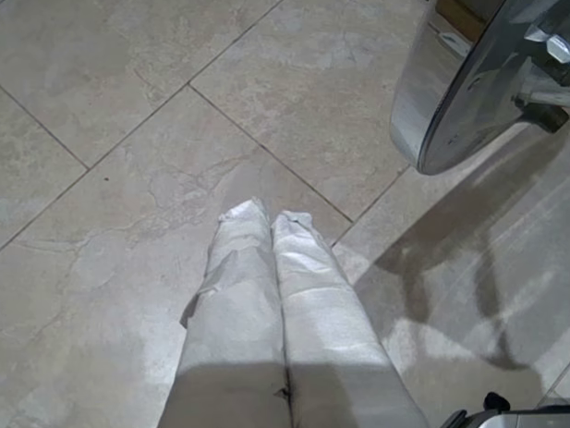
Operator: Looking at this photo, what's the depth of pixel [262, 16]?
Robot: approximately 0.999 meters
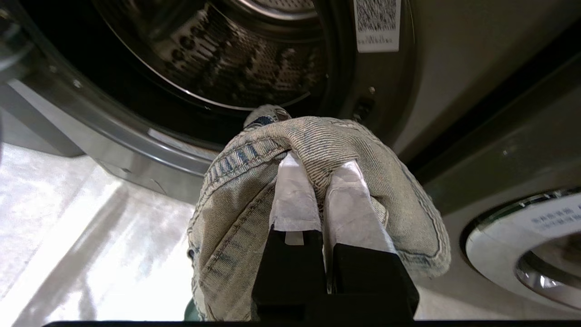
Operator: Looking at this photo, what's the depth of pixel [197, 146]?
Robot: approximately 0.546 meters
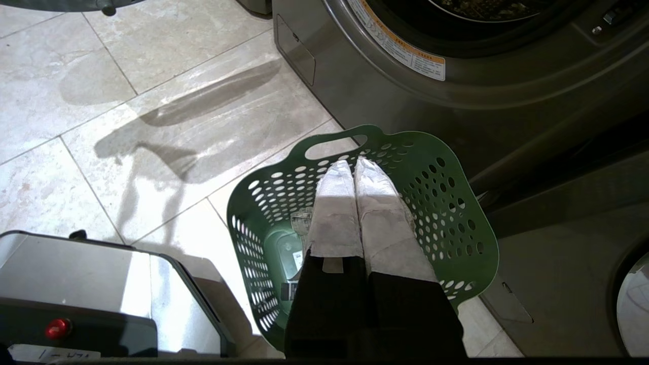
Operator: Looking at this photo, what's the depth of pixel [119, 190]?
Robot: approximately 0.761 meters
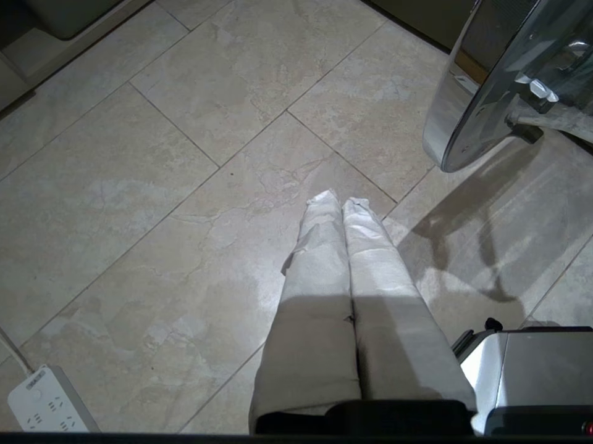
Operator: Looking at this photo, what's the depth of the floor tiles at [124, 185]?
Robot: approximately 0.887 meters
